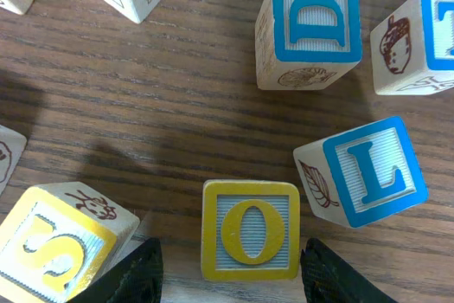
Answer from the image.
Query: How far would I have to move to get from the blue-faced cube near (358, 165) to the airplane-sided cube near (250, 219) in a straight line?
[1] 6 cm
[2] 4 cm
Result: [2]
Query: Estimate the airplane-sided cube near (250, 219)'s real width, not how big it looks in the image. In cm, please.
Result: 3 cm
